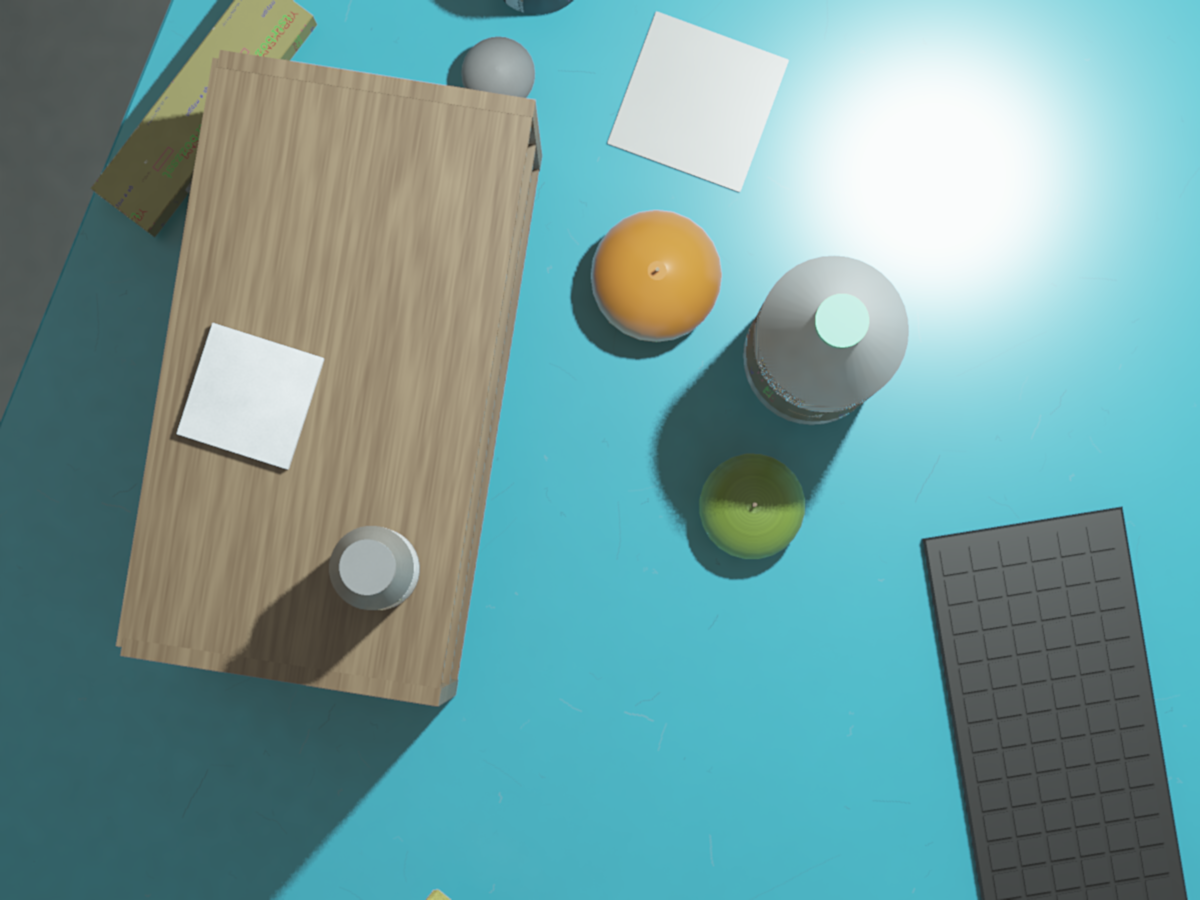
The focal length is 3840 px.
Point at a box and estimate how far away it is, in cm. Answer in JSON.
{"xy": [177, 114], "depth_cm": 243.8}
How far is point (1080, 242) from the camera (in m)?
2.48
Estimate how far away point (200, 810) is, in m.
2.46
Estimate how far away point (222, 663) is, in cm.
218.8
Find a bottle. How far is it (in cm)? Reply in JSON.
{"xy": [825, 339], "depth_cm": 216.1}
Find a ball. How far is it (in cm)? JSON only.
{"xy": [499, 67], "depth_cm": 243.2}
